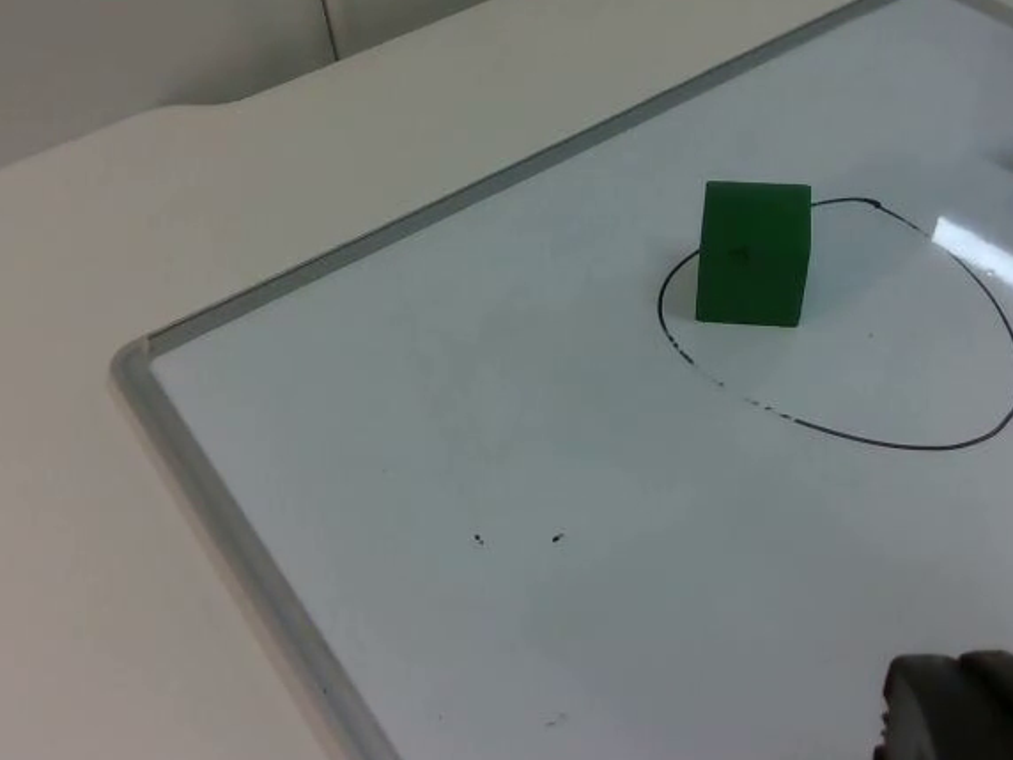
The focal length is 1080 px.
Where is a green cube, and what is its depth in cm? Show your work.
Pixel: (755, 222)
Edge pixels: (750, 322), (759, 185)
Span in the image = sqrt((759 - 750)^2 + (322 - 185)^2) = 137 px
Actual span: about 6.5 cm
Distance from the camera = focal length * actual span / span in the image = 1080 * 6.5 / 137 = 51.2 cm
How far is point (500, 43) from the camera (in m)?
0.72
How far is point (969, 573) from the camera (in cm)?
43.7
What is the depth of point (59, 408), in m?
0.53
